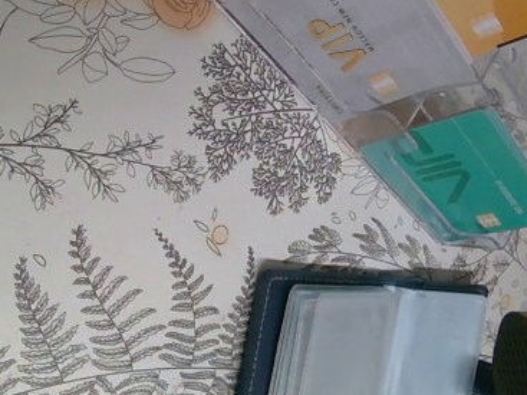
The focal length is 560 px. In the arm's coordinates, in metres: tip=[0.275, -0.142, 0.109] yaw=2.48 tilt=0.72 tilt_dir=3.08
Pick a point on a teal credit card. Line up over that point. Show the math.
Teal credit card: pixel (458, 170)
Where the gripper would land: (38, 232)
Gap right in the image: about 0.173 m
Gap up in the image: about 0.006 m
Image right, in the arm's axes = (cos(yaw), sin(yaw)) = (cos(2.48), sin(2.48)) = (-0.789, 0.614)
Image up, in the arm's axes = (-sin(yaw), cos(yaw)) = (-0.614, -0.789)
Move = gap right * image right + gap up * image up = 0.173 * (-0.789, 0.614) + 0.006 * (-0.614, -0.789) = (-0.140, 0.101) m
Target = tip + move = (0.275, -0.142) + (-0.140, 0.101) = (0.135, -0.041) m
Distance to move = sqrt((-0.140)^2 + 0.101^2) = 0.173 m
Already lined up (within 0.02 m)? 0.173 >= 0.02, so no
